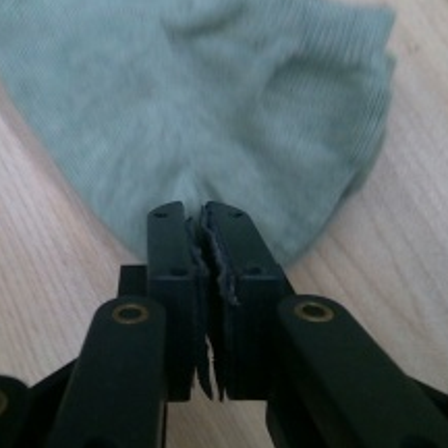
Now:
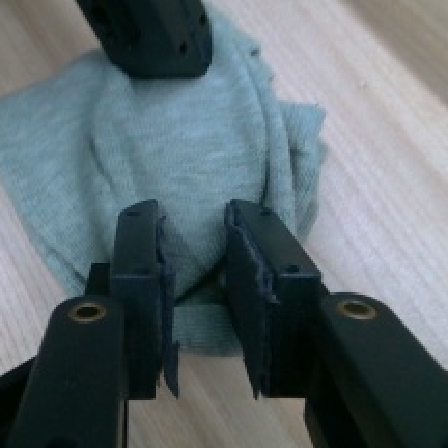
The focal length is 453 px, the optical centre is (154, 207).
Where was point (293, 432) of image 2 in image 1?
hidden
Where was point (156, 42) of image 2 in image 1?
moved
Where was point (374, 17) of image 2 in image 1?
out of view
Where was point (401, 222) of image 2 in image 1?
[442, 213]
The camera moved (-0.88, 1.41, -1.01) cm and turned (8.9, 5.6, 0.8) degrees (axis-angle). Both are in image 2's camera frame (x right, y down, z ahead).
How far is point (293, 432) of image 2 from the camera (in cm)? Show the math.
In image 1: hidden, so can't triangulate
Depth by eye ≈ 11.3 cm
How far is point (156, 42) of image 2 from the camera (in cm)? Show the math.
In image 1: it moved, so can't triangulate
Depth by eye ≈ 11.0 cm
